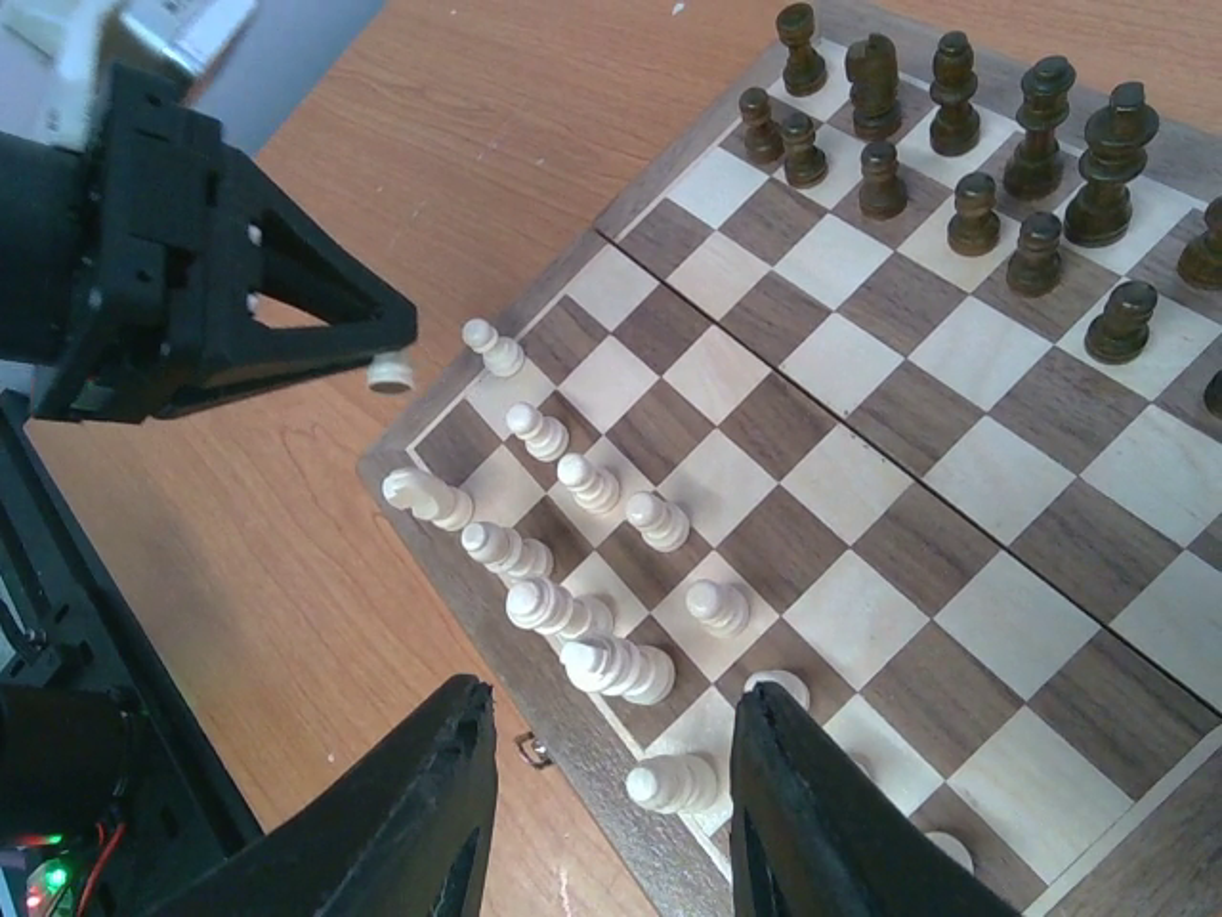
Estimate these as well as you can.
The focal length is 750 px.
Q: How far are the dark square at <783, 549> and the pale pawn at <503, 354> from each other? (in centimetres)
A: 13.2 centimetres
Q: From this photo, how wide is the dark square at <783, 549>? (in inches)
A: 1.2 inches
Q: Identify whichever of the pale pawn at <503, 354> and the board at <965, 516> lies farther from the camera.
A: The pale pawn
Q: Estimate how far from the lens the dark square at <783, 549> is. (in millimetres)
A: 235 millimetres
